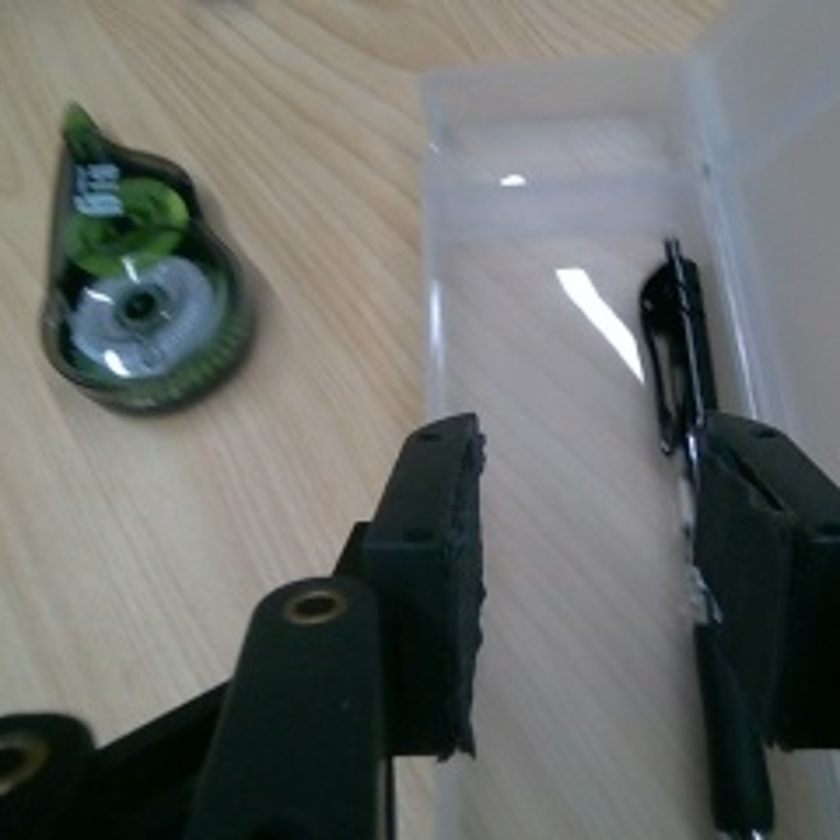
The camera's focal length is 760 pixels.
To centre the correction tape dispenser in the frame, would a right or left pan of the camera help?
left

For a narrow frame that holds only half the photo, right or left, which half should go in so the correction tape dispenser is included?
left

